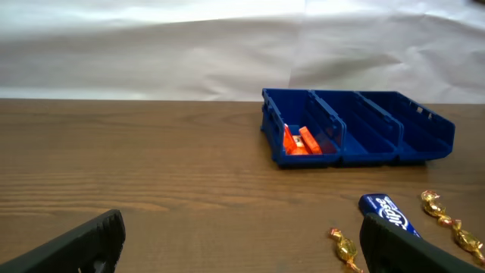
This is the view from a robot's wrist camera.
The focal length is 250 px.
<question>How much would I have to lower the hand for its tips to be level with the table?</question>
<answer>To bring its tips level with the table, the hand must descend 17.2 centimeters.</answer>
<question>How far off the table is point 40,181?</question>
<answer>Point 40,181 is 0.0 centimeters above the table.</answer>
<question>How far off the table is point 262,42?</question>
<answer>Relative to the table, the height of point 262,42 is 14.7 centimeters.</answer>
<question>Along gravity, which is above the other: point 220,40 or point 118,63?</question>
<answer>The one that's higher is point 220,40.</answer>
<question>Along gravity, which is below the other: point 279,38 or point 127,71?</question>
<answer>Of point 279,38 and point 127,71, point 127,71 is lower.</answer>
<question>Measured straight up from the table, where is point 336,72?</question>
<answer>Measured up from the table, point 336,72 is at 8.3 centimeters.</answer>
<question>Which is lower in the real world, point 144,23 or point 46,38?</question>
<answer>The one that's lower is point 46,38.</answer>
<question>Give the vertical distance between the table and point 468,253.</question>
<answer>Relative to the table, the height of point 468,253 is 0.0 centimeters.</answer>
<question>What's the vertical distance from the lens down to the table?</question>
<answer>The camera is 25.3 centimeters above the table.</answer>
